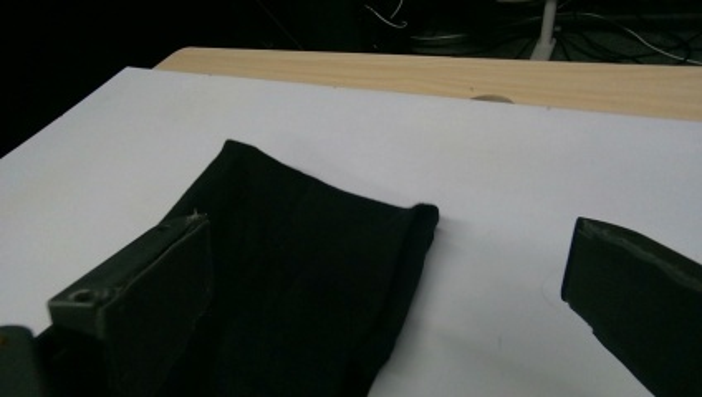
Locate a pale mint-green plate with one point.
The camera can't see the pale mint-green plate from here.
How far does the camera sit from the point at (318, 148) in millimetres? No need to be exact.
311 millimetres
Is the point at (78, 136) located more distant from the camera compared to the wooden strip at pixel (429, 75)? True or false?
true
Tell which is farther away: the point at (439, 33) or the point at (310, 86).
the point at (439, 33)
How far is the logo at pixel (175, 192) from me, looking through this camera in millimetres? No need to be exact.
I can't tell, because I don't see any logo.
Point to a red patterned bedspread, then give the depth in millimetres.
I can't answer that: there isn't a red patterned bedspread in the photo.
